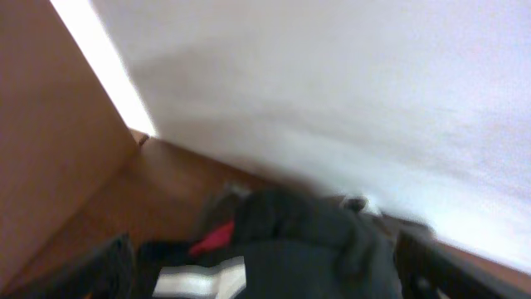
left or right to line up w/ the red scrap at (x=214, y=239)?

Left.

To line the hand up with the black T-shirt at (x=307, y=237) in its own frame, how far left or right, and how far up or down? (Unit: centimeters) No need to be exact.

Right 4 cm; down 10 cm.

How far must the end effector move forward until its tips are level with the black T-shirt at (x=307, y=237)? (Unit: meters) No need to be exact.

0.10 m.

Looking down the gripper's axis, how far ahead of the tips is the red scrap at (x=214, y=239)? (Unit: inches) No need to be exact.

4 in.

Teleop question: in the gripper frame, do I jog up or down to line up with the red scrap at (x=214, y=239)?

Down.

